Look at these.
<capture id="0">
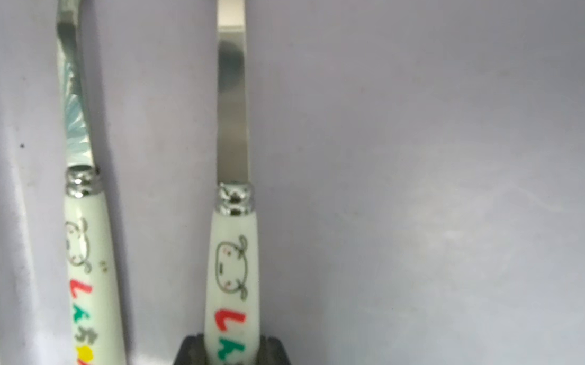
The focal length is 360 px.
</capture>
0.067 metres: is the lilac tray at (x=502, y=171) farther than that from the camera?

Yes.

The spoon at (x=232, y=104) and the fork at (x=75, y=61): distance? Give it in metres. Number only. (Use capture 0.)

0.040

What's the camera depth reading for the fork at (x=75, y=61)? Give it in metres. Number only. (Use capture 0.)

0.077

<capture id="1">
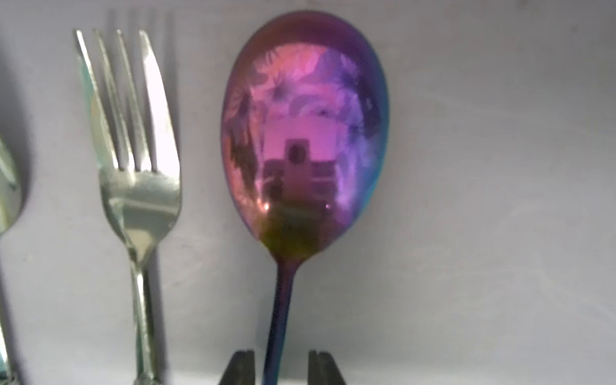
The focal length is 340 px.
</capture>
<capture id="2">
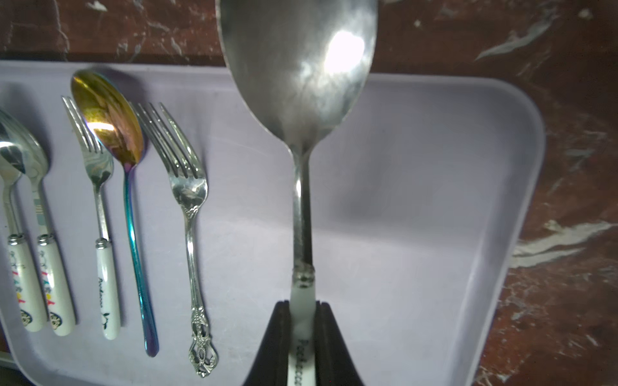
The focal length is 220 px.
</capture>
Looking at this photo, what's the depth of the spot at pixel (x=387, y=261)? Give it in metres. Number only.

0.142

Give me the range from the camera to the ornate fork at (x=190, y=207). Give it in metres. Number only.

0.152

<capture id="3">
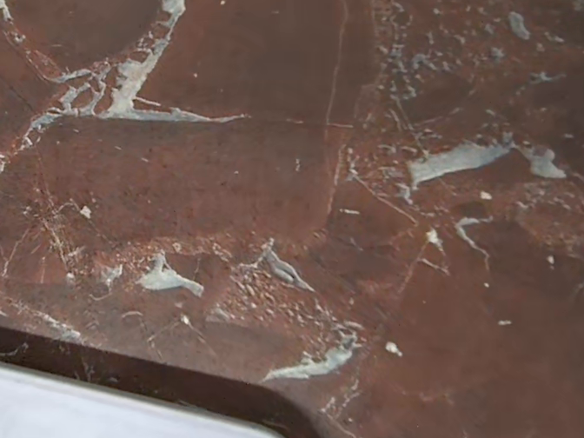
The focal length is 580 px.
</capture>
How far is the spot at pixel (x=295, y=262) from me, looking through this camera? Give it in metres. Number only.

0.234

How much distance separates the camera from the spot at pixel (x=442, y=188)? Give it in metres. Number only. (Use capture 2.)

0.127

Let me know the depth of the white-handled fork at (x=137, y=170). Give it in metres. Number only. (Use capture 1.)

0.093

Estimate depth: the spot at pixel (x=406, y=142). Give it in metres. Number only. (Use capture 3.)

0.234

